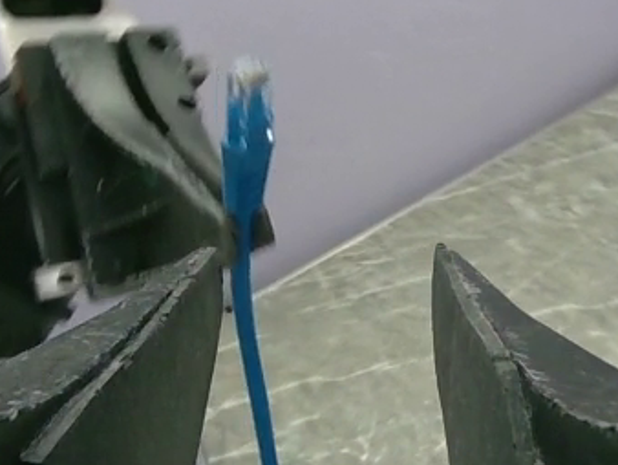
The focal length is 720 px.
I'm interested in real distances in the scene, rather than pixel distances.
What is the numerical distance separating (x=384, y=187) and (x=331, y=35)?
20.2cm

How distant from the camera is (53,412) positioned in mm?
74

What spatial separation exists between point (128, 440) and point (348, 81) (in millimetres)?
725

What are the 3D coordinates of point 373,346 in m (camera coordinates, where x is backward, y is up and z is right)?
(-0.686, -0.107, 0.062)

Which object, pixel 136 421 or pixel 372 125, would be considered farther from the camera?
pixel 372 125

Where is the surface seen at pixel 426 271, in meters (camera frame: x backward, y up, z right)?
(-0.739, -0.040, 0.122)

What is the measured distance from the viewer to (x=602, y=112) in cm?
84.5

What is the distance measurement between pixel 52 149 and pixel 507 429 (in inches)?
9.14

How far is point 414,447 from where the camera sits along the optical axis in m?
0.58

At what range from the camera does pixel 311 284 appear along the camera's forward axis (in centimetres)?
78.9

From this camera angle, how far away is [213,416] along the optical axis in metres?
0.69

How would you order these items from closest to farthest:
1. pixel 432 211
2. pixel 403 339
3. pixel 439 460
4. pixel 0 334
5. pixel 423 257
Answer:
pixel 0 334
pixel 439 460
pixel 403 339
pixel 423 257
pixel 432 211

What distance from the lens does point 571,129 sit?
84.3cm

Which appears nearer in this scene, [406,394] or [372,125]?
[406,394]

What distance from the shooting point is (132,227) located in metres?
0.26

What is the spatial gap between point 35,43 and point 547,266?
1.767 ft

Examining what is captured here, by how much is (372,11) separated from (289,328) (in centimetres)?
34.7

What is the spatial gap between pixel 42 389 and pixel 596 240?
26.69 inches

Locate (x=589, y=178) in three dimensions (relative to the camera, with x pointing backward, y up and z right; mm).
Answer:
(-760, 58, 304)

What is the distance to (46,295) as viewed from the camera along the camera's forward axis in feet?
0.89

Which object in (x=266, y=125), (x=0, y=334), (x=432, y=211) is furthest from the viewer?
(x=432, y=211)

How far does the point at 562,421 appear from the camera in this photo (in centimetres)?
6.6

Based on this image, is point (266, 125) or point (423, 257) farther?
point (423, 257)
